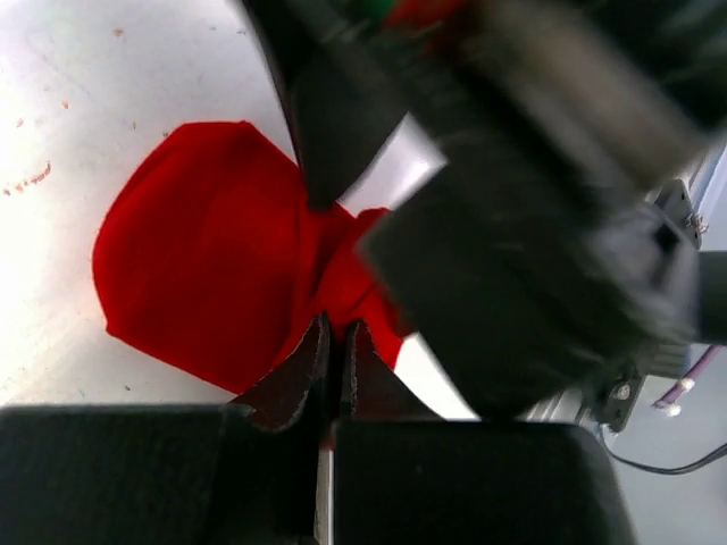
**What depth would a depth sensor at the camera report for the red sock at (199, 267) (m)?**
~0.145 m

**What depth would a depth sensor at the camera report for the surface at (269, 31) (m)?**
~0.091 m

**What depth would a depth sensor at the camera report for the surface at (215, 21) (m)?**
~0.148 m

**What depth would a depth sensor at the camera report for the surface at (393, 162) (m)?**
~0.193 m

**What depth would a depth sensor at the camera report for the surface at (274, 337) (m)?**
~0.156 m

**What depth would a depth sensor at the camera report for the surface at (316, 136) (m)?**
~0.128 m

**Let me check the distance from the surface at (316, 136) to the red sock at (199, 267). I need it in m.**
~0.057 m

